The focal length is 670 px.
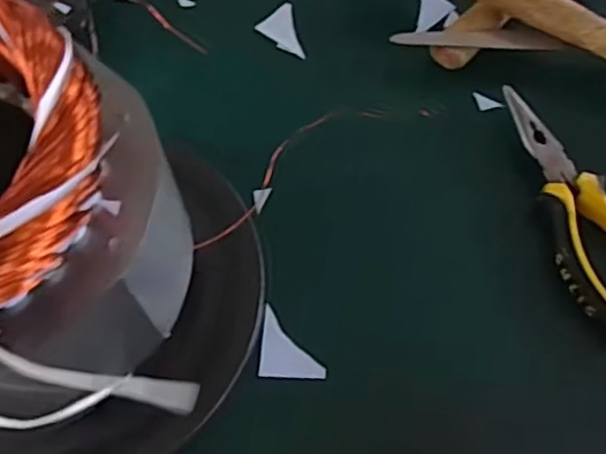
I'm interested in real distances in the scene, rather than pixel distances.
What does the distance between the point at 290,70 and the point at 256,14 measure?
0.056m

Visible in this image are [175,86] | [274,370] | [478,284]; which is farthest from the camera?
[175,86]

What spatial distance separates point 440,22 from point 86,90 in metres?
0.288

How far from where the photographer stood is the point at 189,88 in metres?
0.421

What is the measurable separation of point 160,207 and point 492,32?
0.816ft

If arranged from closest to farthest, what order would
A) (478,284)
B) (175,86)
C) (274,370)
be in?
(274,370) < (478,284) < (175,86)

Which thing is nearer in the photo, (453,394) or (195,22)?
(453,394)

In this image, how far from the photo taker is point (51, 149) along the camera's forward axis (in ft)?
0.716

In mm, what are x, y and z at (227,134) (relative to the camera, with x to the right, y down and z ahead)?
(-44, -56, 405)

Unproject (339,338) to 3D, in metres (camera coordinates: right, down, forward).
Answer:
(0.022, 0.065, 0.395)

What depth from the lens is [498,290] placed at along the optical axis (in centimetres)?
36.7

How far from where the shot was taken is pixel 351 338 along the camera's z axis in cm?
39.5

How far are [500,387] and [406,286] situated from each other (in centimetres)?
7.8

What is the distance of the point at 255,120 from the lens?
1.343ft

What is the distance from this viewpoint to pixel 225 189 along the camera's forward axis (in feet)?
1.249

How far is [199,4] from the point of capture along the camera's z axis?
17.97 inches

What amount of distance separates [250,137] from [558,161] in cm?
17.8

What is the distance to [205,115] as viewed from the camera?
16.24 inches

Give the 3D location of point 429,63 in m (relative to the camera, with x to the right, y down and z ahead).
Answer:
(0.080, -0.103, 0.420)

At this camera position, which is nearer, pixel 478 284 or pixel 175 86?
pixel 478 284

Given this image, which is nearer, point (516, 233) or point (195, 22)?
point (516, 233)

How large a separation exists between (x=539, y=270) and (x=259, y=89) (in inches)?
7.84

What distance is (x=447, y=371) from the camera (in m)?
0.369
